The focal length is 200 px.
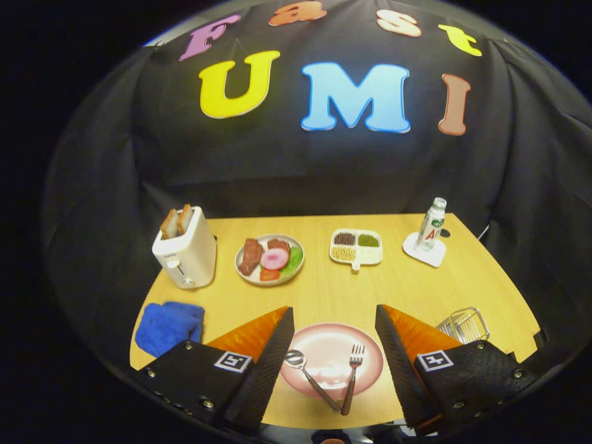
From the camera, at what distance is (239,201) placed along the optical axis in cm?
76.1

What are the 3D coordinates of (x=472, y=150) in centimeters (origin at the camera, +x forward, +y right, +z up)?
(52.2, 70.5, 35.8)

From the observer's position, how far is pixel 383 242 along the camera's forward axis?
0.593 meters

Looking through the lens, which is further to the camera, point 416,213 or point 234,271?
point 416,213

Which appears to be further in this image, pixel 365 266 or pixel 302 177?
pixel 302 177

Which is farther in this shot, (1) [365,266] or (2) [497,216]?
(2) [497,216]

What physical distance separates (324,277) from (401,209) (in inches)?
19.25

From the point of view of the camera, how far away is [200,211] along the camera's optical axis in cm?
51.1

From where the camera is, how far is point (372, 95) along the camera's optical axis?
483 mm

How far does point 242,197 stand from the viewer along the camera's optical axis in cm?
74.9

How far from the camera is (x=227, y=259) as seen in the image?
1.874 ft

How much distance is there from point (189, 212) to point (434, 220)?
67.7 centimetres

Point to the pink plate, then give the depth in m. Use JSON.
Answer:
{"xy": [320, 345], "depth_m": 0.310}

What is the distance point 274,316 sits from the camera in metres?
0.129

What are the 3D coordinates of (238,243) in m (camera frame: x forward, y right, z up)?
(0.638, -0.194, -0.081)

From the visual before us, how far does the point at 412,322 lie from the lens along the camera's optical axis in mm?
96

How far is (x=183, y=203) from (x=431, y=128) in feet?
3.474

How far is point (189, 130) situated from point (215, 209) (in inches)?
15.53
